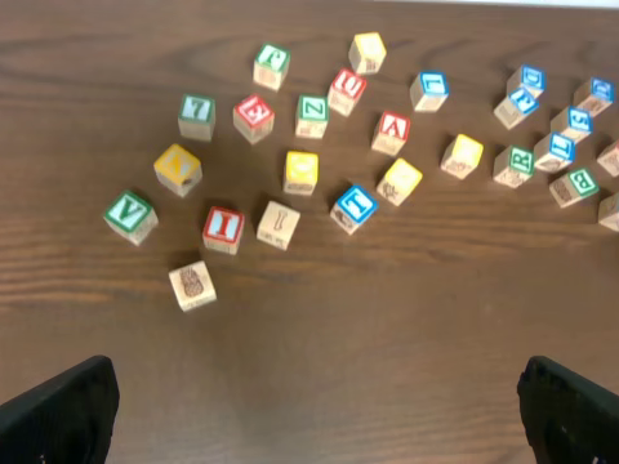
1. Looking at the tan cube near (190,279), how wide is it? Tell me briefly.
To fit around the tan cube near (190,279), the fingers should spread 3.0 cm.
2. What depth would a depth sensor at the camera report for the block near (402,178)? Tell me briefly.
The block near (402,178) has a depth from the camera of 41.5 cm.
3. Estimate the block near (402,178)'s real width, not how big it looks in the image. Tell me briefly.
A grasp on the block near (402,178) requires a jaw opening of about 3.2 cm.
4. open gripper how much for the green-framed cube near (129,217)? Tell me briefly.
The width of the green-framed cube near (129,217) is 3.7 cm.
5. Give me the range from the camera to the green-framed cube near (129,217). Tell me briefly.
Along the camera's viewing axis, the green-framed cube near (129,217) is 35.3 cm out.
